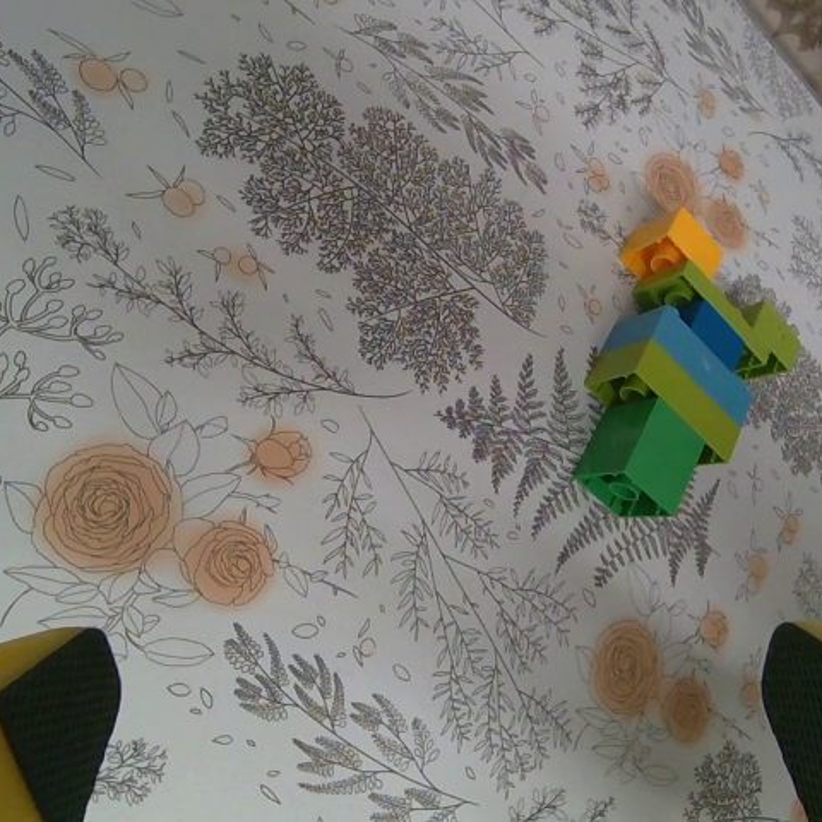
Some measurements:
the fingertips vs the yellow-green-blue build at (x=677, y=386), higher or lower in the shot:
lower
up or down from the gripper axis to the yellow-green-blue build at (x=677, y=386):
down
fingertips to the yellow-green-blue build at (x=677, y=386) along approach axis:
19 centimeters
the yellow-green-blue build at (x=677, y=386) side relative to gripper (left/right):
right
